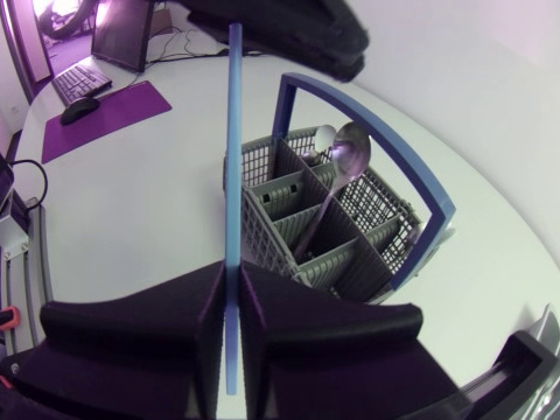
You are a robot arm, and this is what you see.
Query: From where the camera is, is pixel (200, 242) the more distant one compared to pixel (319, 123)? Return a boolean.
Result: false
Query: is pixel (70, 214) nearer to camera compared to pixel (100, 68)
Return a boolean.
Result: true
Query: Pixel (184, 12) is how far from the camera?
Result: roughly 1388 millimeters
